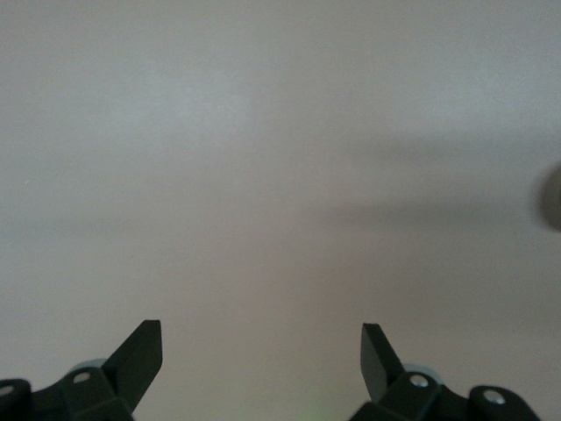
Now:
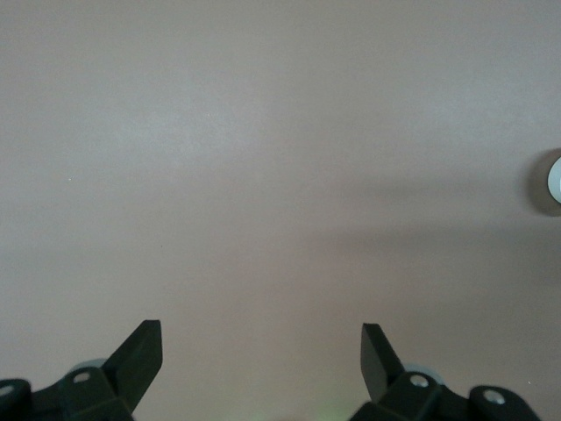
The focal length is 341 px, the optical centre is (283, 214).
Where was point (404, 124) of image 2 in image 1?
[404, 129]
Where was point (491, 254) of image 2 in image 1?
[493, 276]
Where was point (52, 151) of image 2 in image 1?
[2, 150]
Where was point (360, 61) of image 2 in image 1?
[356, 53]
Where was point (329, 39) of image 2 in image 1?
[319, 25]
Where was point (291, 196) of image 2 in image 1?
[273, 207]
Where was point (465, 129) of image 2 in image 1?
[473, 136]
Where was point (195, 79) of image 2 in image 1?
[163, 70]
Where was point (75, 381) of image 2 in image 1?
on the gripper
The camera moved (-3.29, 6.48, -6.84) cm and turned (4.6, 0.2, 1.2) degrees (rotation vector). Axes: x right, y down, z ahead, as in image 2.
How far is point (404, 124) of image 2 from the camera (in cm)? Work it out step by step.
Match in image 1: (404, 129)
Lens distortion: small
Corrected for the turn = (404, 129) rotated by (-4.6, -0.2, -1.2) degrees = (399, 155)
Disparity in y = 155 − 124 = 31 px
Pixels from centre = 155 − 214 = -59 px
Depth = (focal length × move down − pixels from centre × move ahead) ÷ disparity = (341 × 6.48 − (-59) × (-6.84)) ÷ 31 = (2209.68 − 403.56) ÷ 31 = 1806.12 ÷ 31 = 58.3 cm
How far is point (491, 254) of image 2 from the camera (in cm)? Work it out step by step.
Match in image 1: (493, 276)
Lens distortion: small
Corrected for the turn = (493, 276) rotated by (-4.6, -0.2, -1.2) degrees = (497, 300)
Disparity in y = 300 − 254 = 46 px
Pixels from centre = 300 − 214 = 86 px
Depth = (focal length × move down − pixels from centre × move ahead) ÷ disparity = (341 × 6.48 − 86 × (-6.84)) ÷ 46 = (2209.68 − (-588.24)) ÷ 46 = 2797.92 ÷ 46 = 60.8 cm
